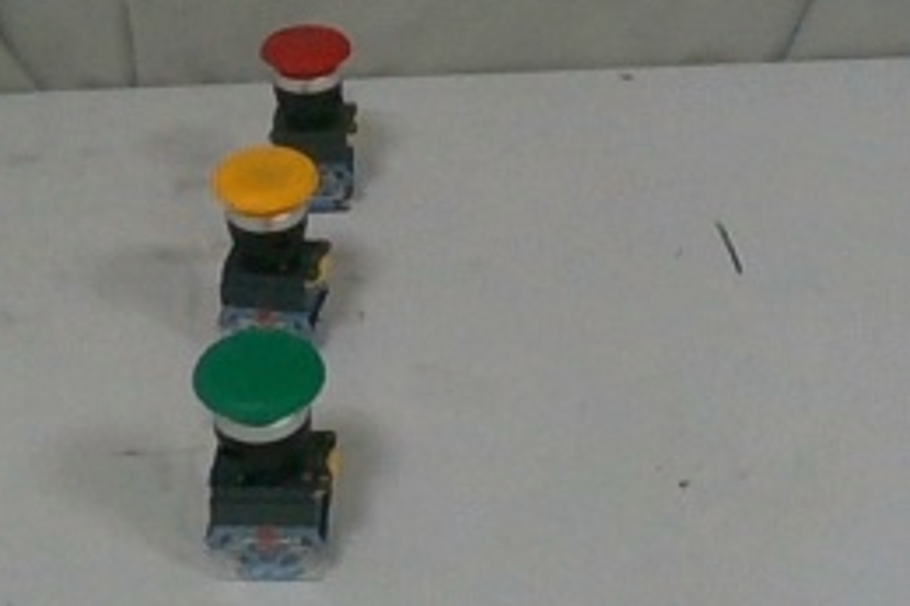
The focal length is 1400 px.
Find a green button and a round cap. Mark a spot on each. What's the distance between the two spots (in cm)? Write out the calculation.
Green button: at (253, 373), depth ≈ 40.4 cm
Round cap: at (267, 180), depth ≈ 49.8 cm
Difference across the image ≈ 5.4 cm
Depth difference = 49.8 - 40.4 = 9.4 cm
Straight-line distance = √(difference across the image² + depth difference²) = √(5.4² + 9.4²) = 10.8 cm
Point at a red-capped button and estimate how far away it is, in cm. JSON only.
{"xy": [299, 54], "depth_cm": 58.2}
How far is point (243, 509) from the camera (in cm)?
41.4
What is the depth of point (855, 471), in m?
0.468
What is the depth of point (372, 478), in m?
0.473
